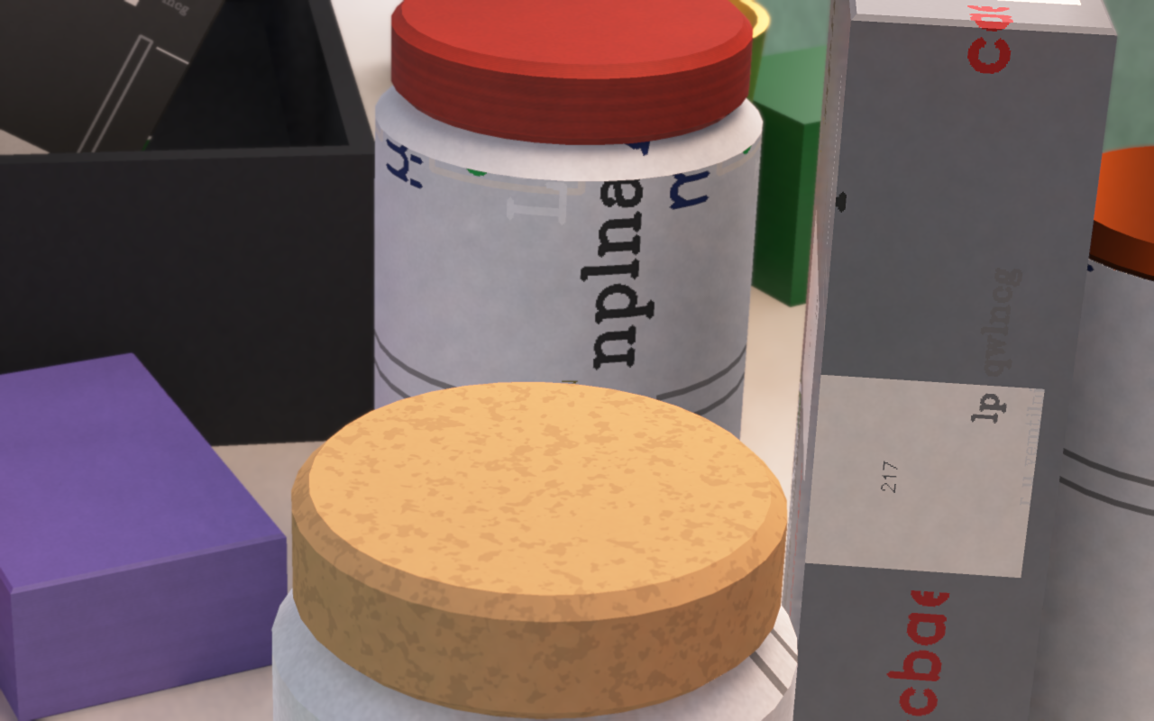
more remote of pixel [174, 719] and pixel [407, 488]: pixel [174, 719]
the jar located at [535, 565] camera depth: 25.9 cm
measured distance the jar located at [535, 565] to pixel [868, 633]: 14.4 cm
